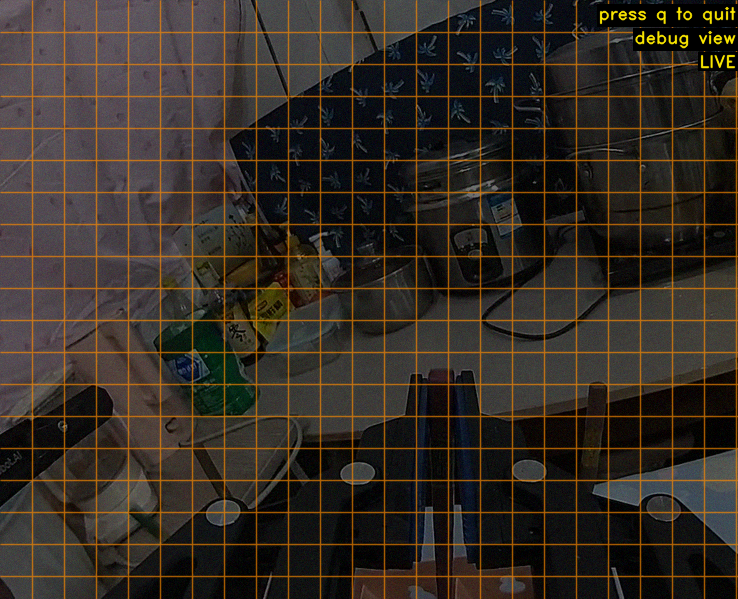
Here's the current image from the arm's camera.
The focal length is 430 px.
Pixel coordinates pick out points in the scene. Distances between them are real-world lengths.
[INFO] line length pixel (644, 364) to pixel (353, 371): 46 cm
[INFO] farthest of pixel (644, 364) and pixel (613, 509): pixel (644, 364)
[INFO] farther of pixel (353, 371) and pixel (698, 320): pixel (353, 371)
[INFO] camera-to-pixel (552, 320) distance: 59 cm
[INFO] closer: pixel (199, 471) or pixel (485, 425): pixel (485, 425)
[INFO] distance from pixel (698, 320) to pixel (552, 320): 22 cm
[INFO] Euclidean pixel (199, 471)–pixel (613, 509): 63 cm
